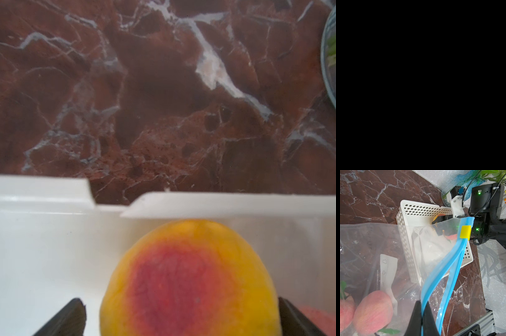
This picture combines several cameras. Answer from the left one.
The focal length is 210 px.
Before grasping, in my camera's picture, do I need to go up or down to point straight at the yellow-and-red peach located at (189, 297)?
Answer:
up
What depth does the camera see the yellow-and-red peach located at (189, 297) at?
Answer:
7.1 centimeters
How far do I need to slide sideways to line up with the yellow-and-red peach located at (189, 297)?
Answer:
0.4 centimeters right
